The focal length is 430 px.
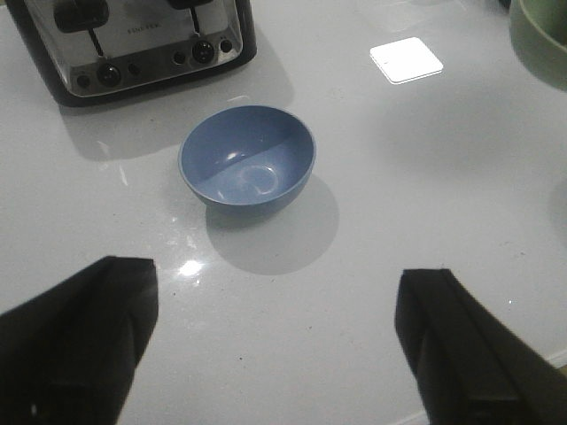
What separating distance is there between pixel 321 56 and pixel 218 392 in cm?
44.8

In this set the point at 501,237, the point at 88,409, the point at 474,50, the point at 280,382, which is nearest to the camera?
the point at 88,409

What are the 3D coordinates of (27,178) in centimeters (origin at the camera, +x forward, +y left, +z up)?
(49.4, 29.0, 1.6)

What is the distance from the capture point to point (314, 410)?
0.33m

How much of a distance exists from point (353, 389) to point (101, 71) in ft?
1.44

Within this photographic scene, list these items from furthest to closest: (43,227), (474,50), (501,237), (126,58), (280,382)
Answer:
(474,50)
(126,58)
(43,227)
(501,237)
(280,382)

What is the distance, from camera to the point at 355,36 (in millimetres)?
631

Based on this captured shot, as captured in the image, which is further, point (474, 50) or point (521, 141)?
point (474, 50)

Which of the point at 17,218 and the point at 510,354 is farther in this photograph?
the point at 17,218

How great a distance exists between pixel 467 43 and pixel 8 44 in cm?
67.6

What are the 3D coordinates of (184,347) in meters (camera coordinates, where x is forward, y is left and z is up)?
(0.365, 0.083, -0.130)

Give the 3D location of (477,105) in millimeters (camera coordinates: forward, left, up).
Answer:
(526, -233, 105)

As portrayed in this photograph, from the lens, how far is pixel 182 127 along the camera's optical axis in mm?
532

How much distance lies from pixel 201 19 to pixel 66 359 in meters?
0.51

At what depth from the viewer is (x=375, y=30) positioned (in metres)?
0.64

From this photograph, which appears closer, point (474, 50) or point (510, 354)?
point (510, 354)

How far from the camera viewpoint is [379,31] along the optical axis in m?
0.64

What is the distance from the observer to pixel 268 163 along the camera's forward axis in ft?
1.58

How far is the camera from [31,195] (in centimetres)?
47.8

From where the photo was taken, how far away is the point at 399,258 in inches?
15.92

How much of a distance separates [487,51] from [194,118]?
0.40 meters

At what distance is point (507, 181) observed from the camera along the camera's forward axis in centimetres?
45.2

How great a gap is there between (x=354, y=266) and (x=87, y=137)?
0.36 metres
